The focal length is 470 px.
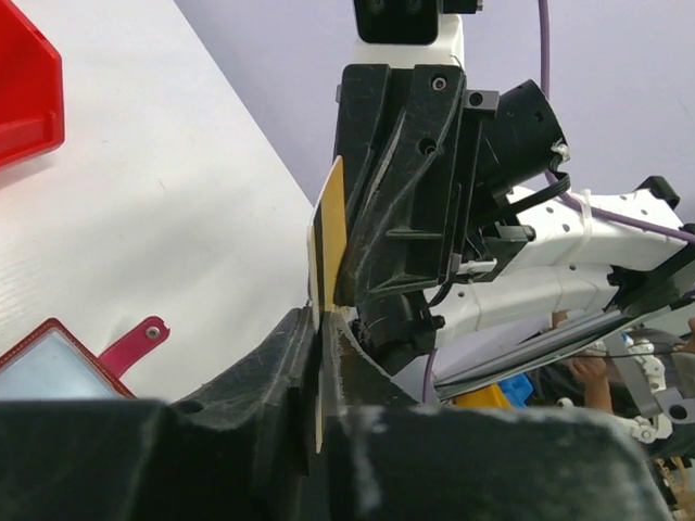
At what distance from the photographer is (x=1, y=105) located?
330 mm

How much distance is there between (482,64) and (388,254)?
23.02 inches

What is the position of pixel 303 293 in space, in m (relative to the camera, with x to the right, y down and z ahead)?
(-0.057, 0.043, 0.605)

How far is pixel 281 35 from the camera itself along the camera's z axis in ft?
2.355

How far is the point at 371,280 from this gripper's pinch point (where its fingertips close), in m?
0.038

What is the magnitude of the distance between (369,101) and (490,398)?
733mm

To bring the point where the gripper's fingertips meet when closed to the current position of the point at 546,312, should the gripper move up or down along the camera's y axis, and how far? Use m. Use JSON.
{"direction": "down", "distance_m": 0.035}

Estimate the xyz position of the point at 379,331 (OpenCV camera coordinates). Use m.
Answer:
(0.032, 0.073, 0.482)

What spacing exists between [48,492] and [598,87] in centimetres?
78.8

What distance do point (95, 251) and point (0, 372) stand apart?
0.125 m

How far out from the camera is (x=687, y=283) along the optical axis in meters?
0.465

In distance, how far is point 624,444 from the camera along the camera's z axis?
0.032 m

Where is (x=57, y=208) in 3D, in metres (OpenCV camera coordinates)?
(-0.221, -0.039, 0.350)

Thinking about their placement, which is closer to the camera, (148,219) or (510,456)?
(510,456)

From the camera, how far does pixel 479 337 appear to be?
83.2cm

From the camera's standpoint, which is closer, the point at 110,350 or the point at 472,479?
the point at 472,479

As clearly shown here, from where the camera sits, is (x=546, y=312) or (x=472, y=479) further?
(x=546, y=312)

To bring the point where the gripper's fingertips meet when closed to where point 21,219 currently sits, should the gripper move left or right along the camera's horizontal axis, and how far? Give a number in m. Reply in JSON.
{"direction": "left", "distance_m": 0.219}

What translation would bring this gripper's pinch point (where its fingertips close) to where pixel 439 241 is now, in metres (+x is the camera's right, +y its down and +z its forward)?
(0.051, -0.027, 0.070)

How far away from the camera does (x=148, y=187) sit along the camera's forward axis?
45.0 centimetres

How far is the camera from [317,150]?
30.38 inches

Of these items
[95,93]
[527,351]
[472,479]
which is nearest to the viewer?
[472,479]

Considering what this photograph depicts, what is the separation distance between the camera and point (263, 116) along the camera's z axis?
76.9 centimetres

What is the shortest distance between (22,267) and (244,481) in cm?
31.6

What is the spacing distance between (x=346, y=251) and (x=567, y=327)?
2.210ft

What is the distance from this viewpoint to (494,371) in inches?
31.65

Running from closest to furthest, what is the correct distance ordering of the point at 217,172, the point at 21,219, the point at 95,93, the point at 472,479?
the point at 472,479 → the point at 21,219 → the point at 95,93 → the point at 217,172
